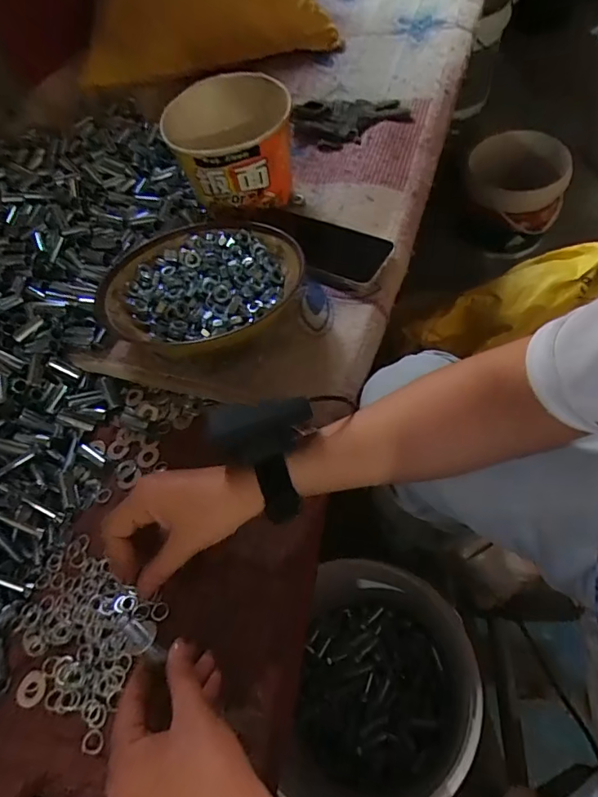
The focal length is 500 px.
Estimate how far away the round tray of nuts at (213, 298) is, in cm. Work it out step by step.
Edge pixels: (98, 314), (303, 263)
True size ~ 21.0 cm
Size in the image = sqrt((303 - 98)**2 + (314 - 263)**2) = 211 px
Depth = focal length * true size / size in the image = 500 * 21.0 / 211 = 49.8 cm
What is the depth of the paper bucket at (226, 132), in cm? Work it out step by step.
Edge pixels: (227, 73), (228, 207)
True size ~ 15.8 cm
Size in the image = sqrt((228 - 227)**2 + (207 - 73)**2) = 134 px
Depth = focal length * true size / size in the image = 500 * 15.8 / 134 = 59.0 cm
